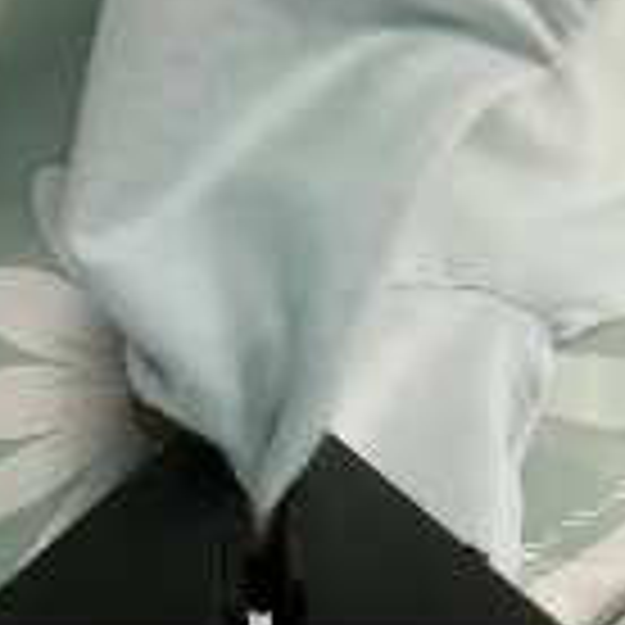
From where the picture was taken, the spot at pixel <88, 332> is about 202 mm away.
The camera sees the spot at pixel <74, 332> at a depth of 199 mm.
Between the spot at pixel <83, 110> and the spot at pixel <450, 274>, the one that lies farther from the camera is the spot at pixel <450, 274>.
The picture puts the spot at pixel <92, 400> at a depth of 208 mm.
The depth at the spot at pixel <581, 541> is 411 mm.
